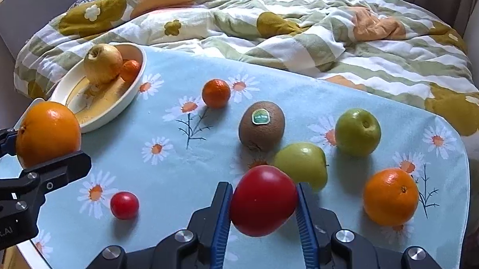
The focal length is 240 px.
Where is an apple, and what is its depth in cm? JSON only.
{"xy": [356, 129], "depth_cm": 23.5}
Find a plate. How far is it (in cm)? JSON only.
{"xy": [94, 107], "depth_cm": 32.4}
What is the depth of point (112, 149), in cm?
28.5
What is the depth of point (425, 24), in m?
0.753
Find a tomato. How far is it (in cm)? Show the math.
Location: (264, 201)
Edge pixels: (237, 185), (286, 219)
Span in the image = sqrt((286 - 237)^2 + (219 - 185)^2) = 60 px
Real span: about 2.8 cm
Depth = focal length * real span / span in the image = 240 * 2.8 / 60 = 11.2 cm
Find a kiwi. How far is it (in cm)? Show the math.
Location: (262, 125)
Edge pixels: (241, 120), (283, 131)
Span in the image = sqrt((283 - 241)^2 + (131 - 120)^2) = 43 px
Real span: about 4.7 cm
Depth = focal length * real span / span in the image = 240 * 4.7 / 43 = 26.2 cm
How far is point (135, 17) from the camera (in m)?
0.823
